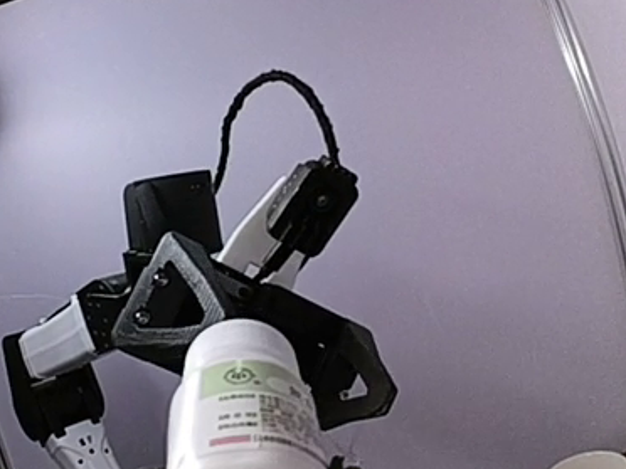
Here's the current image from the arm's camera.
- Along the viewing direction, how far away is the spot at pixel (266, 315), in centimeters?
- 32.2 cm
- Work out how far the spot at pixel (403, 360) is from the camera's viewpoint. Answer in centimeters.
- 79.3 cm
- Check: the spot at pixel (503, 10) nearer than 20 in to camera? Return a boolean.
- False
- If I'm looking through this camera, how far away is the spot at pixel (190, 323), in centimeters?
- 28.4 cm
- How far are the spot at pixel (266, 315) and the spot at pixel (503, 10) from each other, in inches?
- 28.4 in
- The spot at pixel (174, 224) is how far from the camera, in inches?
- 14.9 in
